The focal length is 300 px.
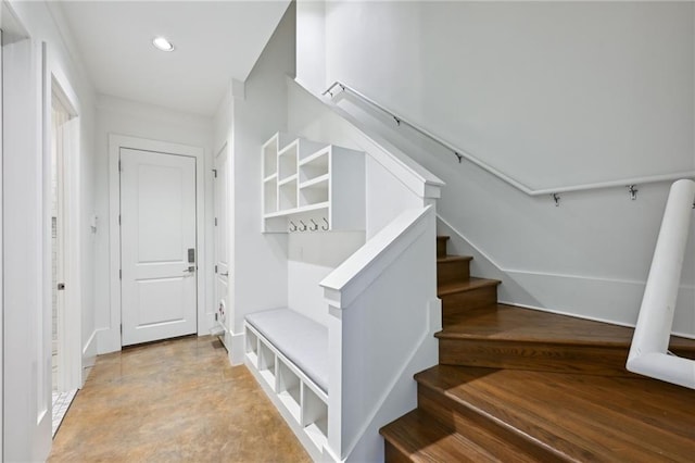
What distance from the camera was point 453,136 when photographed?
261cm

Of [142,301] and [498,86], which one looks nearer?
[498,86]

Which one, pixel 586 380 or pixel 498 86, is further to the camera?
pixel 498 86

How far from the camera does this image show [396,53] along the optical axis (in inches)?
126

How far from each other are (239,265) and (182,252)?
3.58 feet

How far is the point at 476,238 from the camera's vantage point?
2.47 meters

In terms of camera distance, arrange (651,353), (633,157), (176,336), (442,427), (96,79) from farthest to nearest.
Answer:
(176,336), (96,79), (633,157), (442,427), (651,353)

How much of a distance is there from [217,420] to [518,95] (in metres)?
3.06

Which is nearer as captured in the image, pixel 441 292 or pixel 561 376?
pixel 561 376

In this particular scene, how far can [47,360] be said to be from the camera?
1.65 m

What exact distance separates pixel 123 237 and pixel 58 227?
874 mm

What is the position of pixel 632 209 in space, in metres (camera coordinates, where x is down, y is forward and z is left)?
(-0.13, 1.72, -1.64)

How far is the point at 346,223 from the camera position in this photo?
1.94 m

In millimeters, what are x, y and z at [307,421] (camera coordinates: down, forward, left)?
(1139, 1805, 238)

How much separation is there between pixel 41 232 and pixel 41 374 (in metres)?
0.75

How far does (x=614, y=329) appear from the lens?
1.67 metres

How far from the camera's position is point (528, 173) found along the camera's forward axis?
2.15m

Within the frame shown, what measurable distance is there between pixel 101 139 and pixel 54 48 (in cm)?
144

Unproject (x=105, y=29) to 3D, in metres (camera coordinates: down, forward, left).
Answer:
(-1.43, 2.13, 1.71)

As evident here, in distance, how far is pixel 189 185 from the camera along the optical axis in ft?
11.6

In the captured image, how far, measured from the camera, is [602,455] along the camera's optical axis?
3.17 feet

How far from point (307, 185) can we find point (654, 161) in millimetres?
2031

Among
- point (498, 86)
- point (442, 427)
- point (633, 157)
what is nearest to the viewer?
point (442, 427)
